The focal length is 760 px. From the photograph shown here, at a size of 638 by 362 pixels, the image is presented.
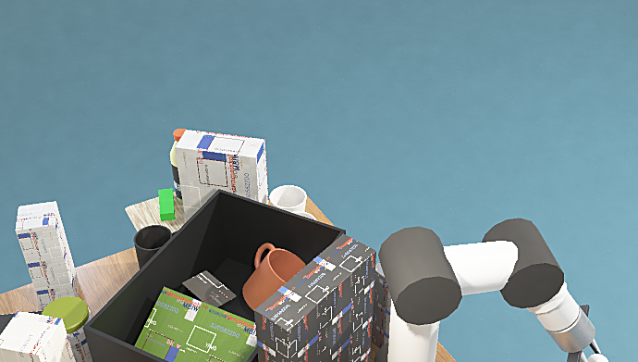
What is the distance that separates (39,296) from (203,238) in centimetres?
31.5

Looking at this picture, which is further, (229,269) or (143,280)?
(229,269)

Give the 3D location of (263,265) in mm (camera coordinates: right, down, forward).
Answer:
(-93, 143, 1279)

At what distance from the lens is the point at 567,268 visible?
2.550 metres

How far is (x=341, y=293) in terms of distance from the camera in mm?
1021

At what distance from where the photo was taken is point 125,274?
146.3cm

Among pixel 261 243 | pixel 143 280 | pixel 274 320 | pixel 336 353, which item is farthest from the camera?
pixel 261 243

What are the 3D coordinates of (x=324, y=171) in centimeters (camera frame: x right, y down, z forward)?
(2.0, -3.6, 298.2)

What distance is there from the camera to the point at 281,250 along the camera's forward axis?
1322 millimetres

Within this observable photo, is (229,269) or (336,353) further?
(229,269)

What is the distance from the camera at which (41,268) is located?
4.339ft

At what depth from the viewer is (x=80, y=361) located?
125.2 cm

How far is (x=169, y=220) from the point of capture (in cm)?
158.9

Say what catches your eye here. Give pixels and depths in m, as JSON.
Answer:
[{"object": "box", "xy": [319, 326], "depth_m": 1.005}, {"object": "block", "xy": [166, 205], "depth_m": 1.599}]

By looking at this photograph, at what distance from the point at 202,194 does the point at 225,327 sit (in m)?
0.386

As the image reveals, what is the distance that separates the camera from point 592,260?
2.578m

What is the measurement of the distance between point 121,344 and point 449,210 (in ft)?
6.101

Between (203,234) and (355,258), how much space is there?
0.427 meters
